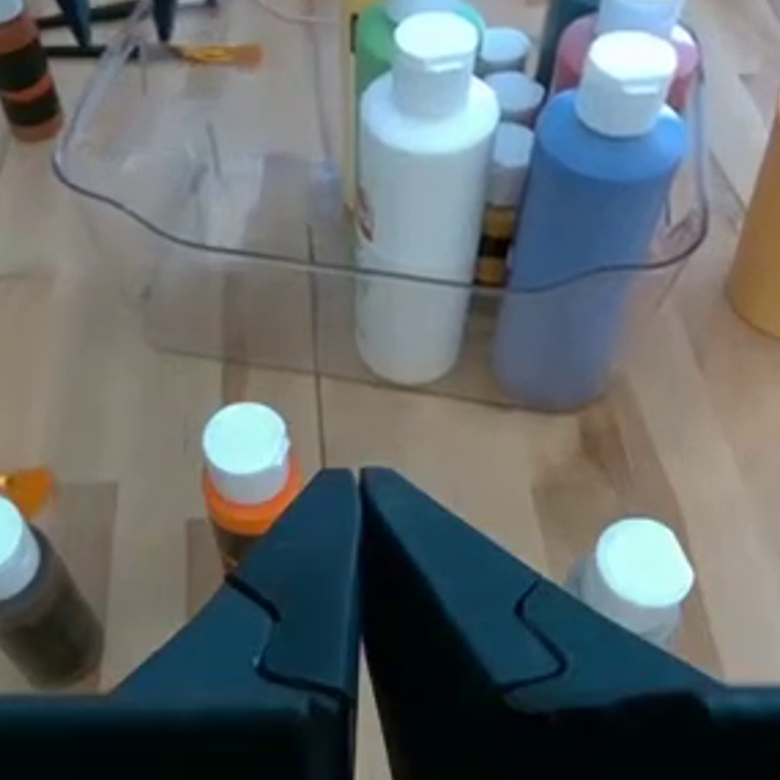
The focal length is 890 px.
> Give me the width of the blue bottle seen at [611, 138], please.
Best guess: 4.4cm.
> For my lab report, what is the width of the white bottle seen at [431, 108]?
It measures about 4.1cm.
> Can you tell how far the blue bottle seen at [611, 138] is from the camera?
Estimated at 27.9cm.
